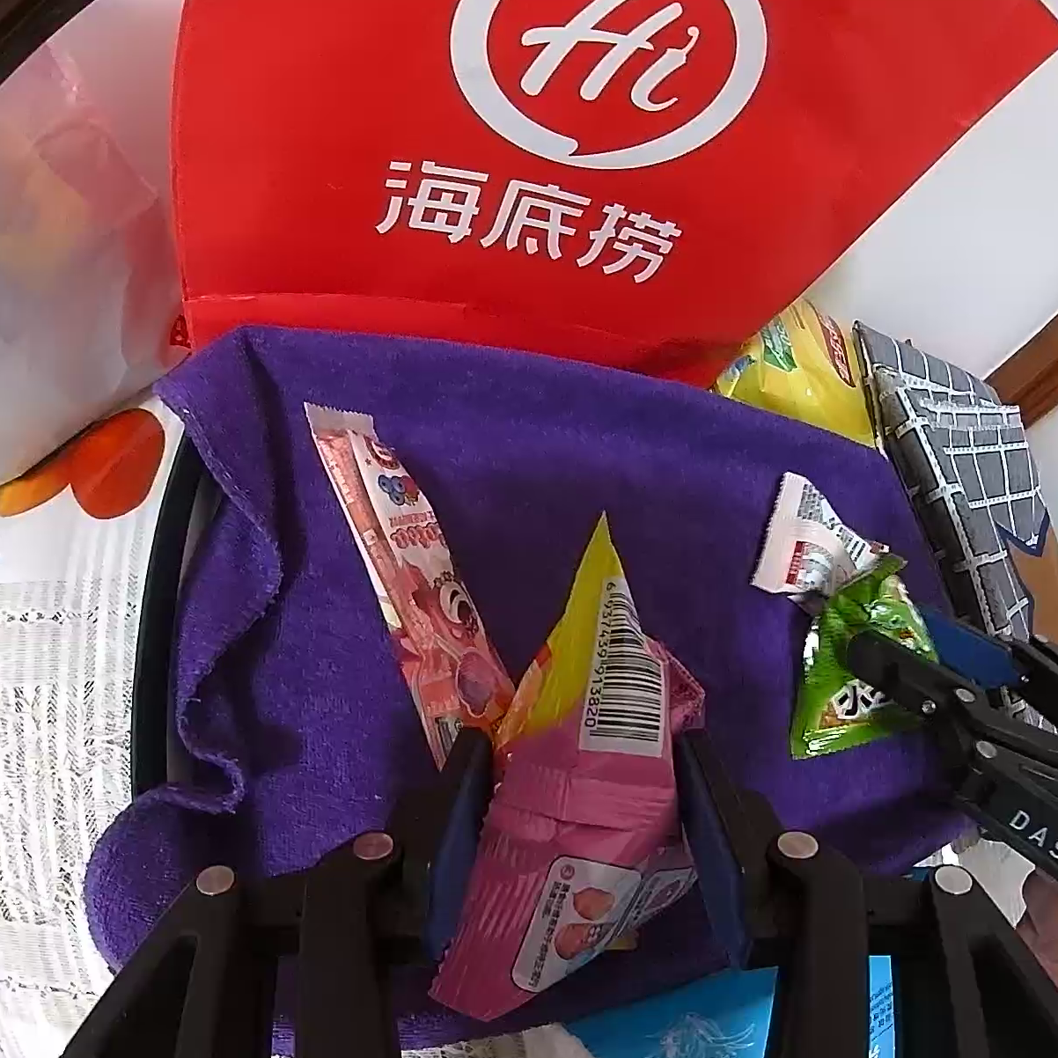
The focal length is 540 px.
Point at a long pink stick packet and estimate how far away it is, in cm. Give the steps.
Pixel: (406, 567)
Edges: (373, 586), (451, 557)
Apparent span = sqrt((451 - 373)^2 + (586 - 557)^2) = 83 px
True span ≈ 2.3 cm
Depth = focal length * true span / apparent span = 540 * 2.3 / 83 = 15.0 cm
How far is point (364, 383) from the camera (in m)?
0.17
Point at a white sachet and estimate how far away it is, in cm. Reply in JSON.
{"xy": [811, 549], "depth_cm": 22.3}
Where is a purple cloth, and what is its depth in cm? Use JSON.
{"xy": [309, 664], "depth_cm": 14.4}
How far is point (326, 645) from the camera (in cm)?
14.9
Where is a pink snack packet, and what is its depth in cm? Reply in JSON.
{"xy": [591, 787], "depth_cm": 9.7}
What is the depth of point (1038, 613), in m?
0.33
